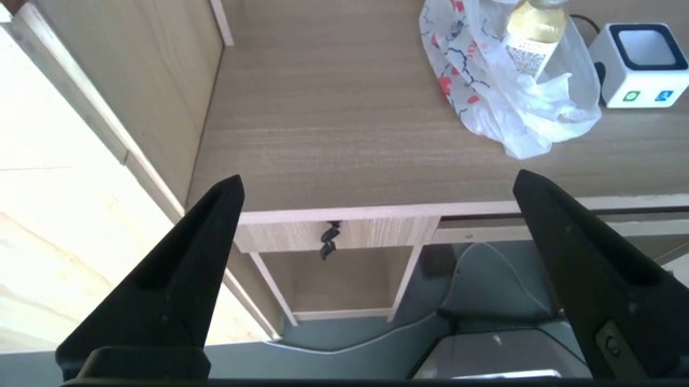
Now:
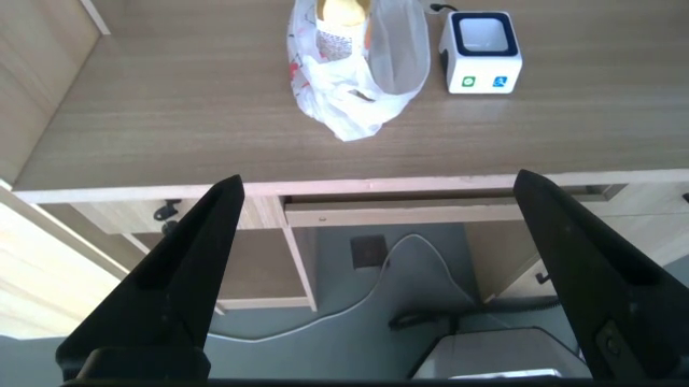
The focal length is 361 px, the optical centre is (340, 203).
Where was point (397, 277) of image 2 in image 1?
[469, 286]
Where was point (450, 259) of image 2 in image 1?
[520, 267]
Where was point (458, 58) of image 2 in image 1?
[627, 73]
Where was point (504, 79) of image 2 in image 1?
[669, 93]
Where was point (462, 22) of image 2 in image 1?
[620, 34]
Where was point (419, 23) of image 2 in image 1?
[573, 35]
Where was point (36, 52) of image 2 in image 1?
[193, 67]
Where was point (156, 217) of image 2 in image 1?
[322, 239]
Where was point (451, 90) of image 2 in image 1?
[610, 105]
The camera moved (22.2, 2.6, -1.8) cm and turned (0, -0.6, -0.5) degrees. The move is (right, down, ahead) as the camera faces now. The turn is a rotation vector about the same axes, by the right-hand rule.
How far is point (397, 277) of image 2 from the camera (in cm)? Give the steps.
In image 1: (469, 286)
Lens distortion: small
Without the rotation = (469, 286) rotated by (0, 0.6, 0.5) degrees = (473, 287)
Disparity in x = 473 - 397 = 76 px
Pixels from centre = 473 - 340 = 133 px
Depth = (focal length × move right - pixels from centre × move ahead) / disparity = (361 × 22.2 - 133 × (-1.8)) / 76 = (8014.2 - (-239.4)) / 76 = 8253.6 / 76 = 108.6 cm
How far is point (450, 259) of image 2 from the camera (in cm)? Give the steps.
In image 1: (520, 267)
Lens distortion: small
Without the rotation = (520, 267) rotated by (0, 0.6, 0.5) degrees = (524, 269)
Disparity in x = 524 - 450 = 74 px
Pixels from centre = 524 - 340 = 184 px
Depth = (focal length × move right - pixels from centre × move ahead) / disparity = (361 × 22.2 - 184 × (-1.8)) / 74 = (8014.2 - (-331.2)) / 74 = 8345.4 / 74 = 112.8 cm
